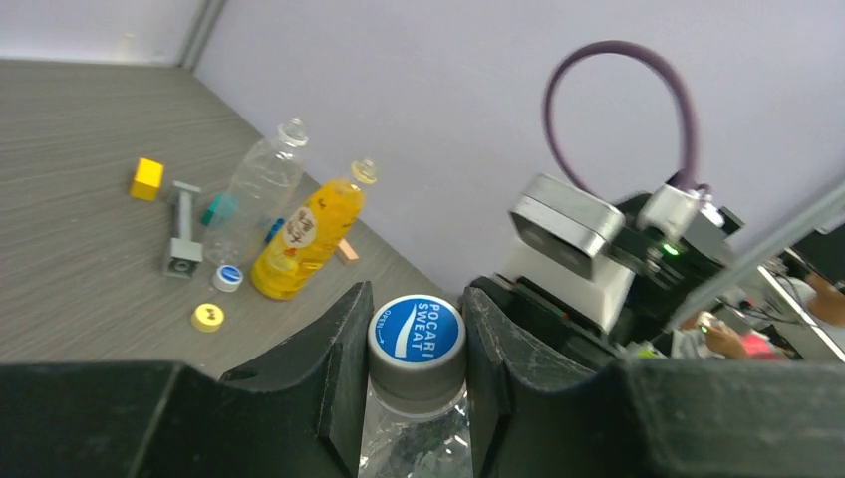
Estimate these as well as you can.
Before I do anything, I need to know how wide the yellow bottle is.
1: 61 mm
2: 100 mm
1
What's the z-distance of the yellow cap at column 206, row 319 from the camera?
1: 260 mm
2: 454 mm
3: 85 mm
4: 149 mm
2
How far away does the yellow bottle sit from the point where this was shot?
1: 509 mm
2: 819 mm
1
